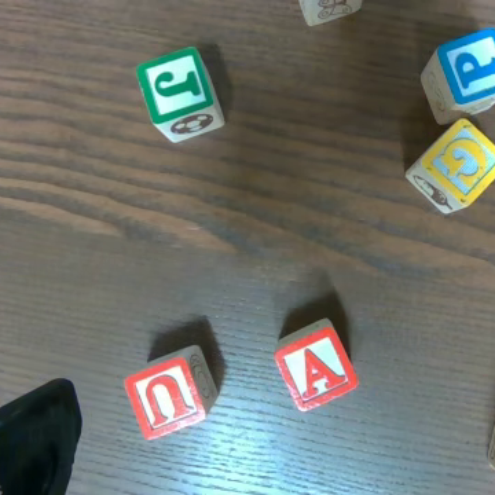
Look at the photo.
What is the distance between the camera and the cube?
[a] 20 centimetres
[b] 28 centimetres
[a] 20 centimetres

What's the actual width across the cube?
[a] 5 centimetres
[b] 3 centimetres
[b] 3 centimetres

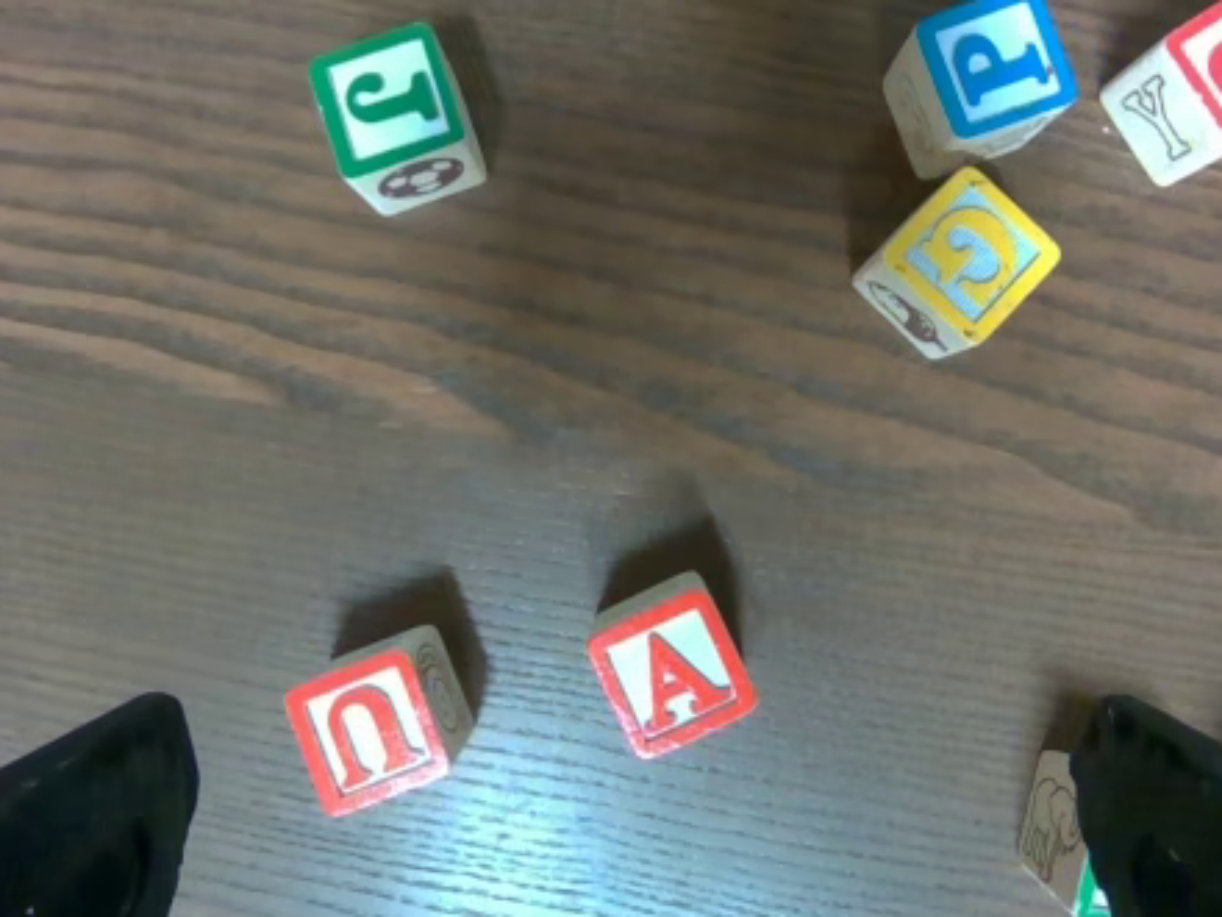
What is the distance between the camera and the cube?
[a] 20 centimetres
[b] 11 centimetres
[a] 20 centimetres

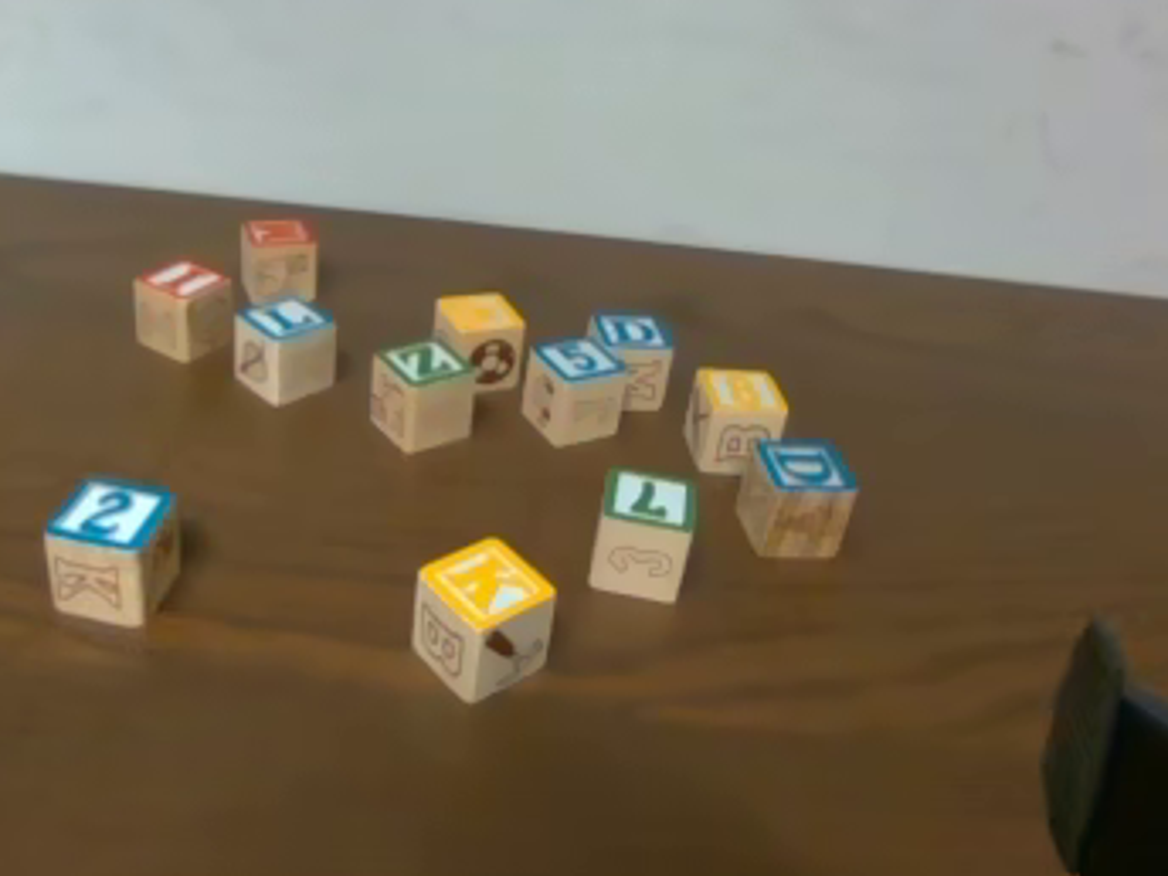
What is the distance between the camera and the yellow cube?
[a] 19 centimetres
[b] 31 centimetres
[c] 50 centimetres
[b] 31 centimetres

